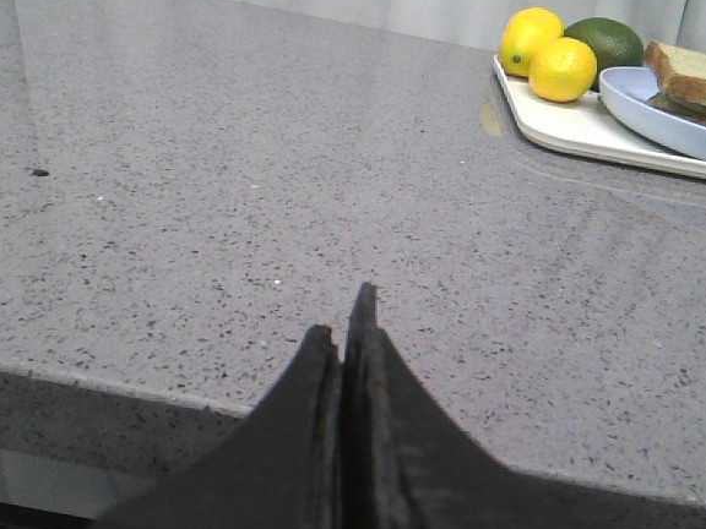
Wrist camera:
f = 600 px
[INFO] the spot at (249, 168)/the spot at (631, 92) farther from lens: The spot at (631, 92)
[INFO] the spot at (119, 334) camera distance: 20.8 centimeters
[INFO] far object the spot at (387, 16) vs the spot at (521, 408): The spot at (387, 16)
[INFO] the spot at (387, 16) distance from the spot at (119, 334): 61.8 centimeters
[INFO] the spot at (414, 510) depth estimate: 6.3 centimeters
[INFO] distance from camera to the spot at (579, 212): 35.4 centimeters
